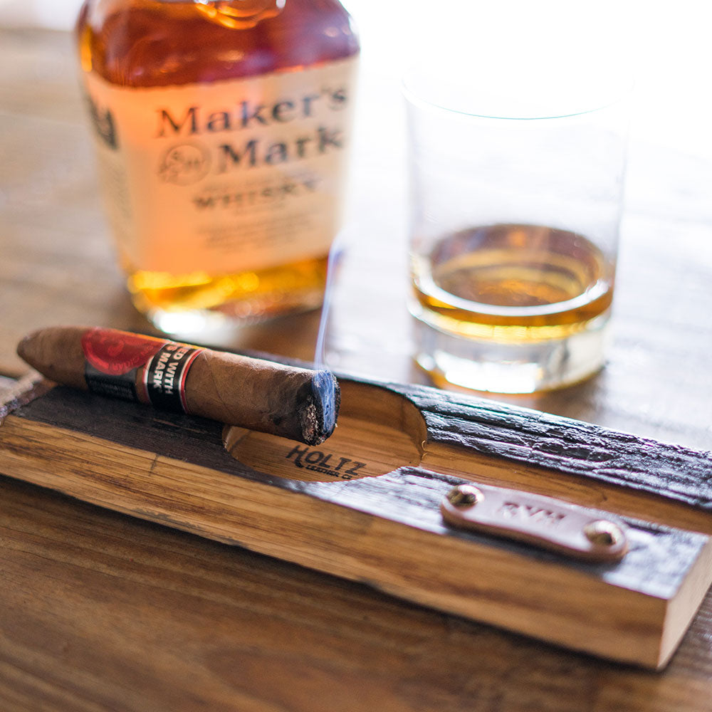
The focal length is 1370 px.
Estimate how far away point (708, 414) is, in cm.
51.3
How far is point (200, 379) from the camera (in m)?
0.456
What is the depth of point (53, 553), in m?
0.449
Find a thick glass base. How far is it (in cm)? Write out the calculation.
Pixel: (511, 359)
Edge pixels: (416, 362), (602, 357)
Size in the image = sqrt((602 - 416)^2 + (362 - 357)^2) = 186 px
Actual size: about 7.1 cm
Distance from the camera = focal length * actual size / size in the image = 1370 * 7.1 / 186 = 52.3 cm
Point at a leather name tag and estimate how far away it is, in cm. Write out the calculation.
Pixel: (537, 521)
Edge pixels: (443, 500), (626, 542)
Size in the image = sqrt((626 - 443)^2 + (542 - 500)^2) = 188 px
Actual size: about 5.6 cm
Distance from the camera = focal length * actual size / size in the image = 1370 * 5.6 / 188 = 40.8 cm
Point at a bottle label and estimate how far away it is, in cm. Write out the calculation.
Pixel: (226, 168)
Edge pixels: (104, 187), (347, 147)
Size in the image = sqrt((347 - 104)^2 + (187 - 147)^2) = 246 px
Actual size: about 9.8 cm
Distance from the camera = focal length * actual size / size in the image = 1370 * 9.8 / 246 = 54.6 cm
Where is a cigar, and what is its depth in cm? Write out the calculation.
Pixel: (188, 381)
Edge pixels: (20, 344), (336, 412)
Size in the image = sqrt((336 - 20)^2 + (412 - 344)^2) = 323 px
Actual size: about 10.8 cm
Distance from the camera = focal length * actual size / size in the image = 1370 * 10.8 / 323 = 45.8 cm
